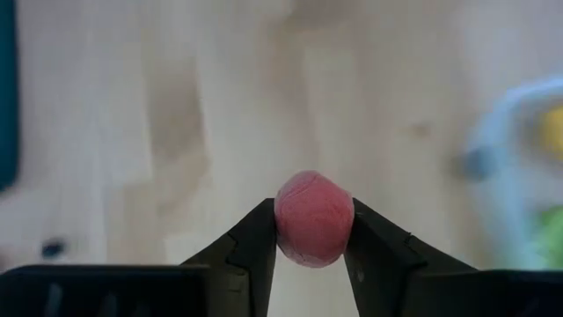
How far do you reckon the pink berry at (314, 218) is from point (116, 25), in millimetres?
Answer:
266
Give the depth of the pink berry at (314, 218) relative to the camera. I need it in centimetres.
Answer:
8.6
